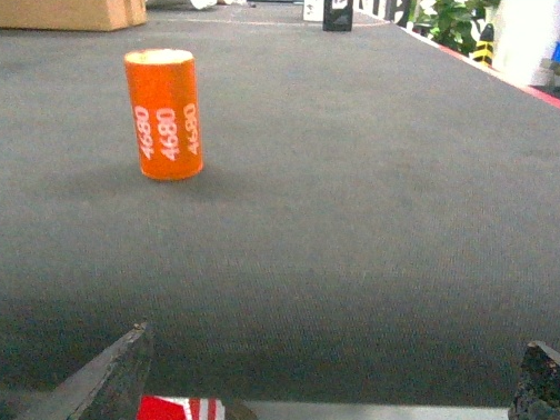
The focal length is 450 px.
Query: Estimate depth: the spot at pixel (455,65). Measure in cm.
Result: approx. 80.7 cm
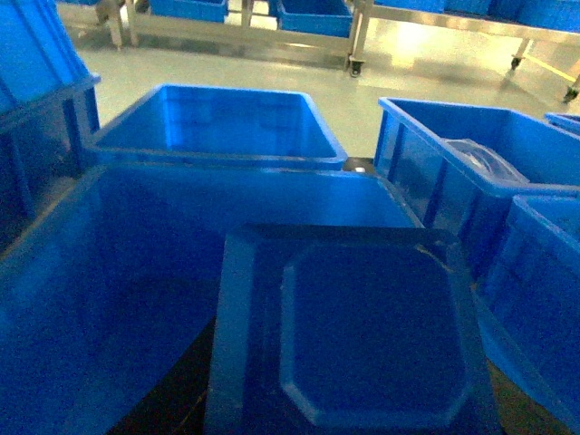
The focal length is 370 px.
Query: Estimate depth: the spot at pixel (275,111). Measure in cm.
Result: approx. 79.1 cm
